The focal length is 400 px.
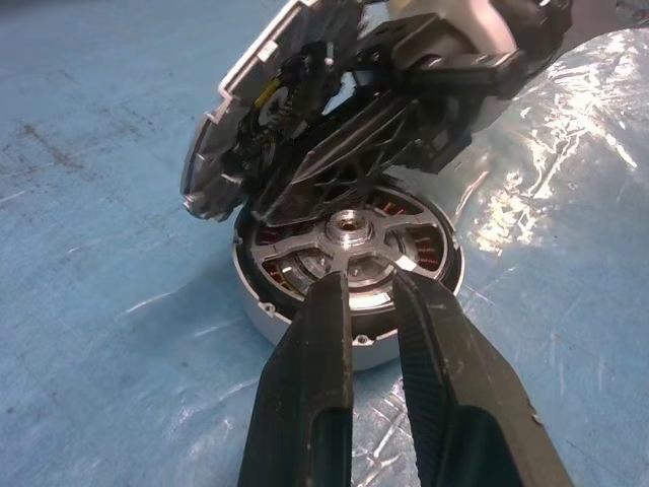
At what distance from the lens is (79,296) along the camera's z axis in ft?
0.549

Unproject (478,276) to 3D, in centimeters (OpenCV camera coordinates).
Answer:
(7.6, 1.5, 19.7)

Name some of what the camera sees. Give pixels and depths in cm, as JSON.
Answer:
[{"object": "lid", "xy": [254, 113], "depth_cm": 11.2}, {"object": "housing", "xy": [266, 321], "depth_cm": 13.8}, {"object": "spoked rotor", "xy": [349, 250], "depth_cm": 14.1}]

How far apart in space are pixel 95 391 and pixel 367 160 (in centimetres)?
13.0

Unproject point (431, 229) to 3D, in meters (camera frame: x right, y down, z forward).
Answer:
(0.042, -0.007, 0.158)

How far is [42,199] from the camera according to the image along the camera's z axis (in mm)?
201

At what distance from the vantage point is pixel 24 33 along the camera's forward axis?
315 millimetres

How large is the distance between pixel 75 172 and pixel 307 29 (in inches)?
6.83

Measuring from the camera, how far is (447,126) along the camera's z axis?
158 millimetres

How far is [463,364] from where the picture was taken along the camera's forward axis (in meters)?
0.065

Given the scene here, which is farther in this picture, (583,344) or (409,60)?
(583,344)

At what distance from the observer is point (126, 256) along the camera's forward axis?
0.184 metres

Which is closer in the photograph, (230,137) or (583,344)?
(230,137)

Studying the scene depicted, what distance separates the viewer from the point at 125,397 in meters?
0.143

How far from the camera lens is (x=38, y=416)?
0.137m

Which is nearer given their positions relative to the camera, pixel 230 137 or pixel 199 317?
pixel 230 137

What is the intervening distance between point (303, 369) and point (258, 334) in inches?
4.14

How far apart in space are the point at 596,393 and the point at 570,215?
113 mm
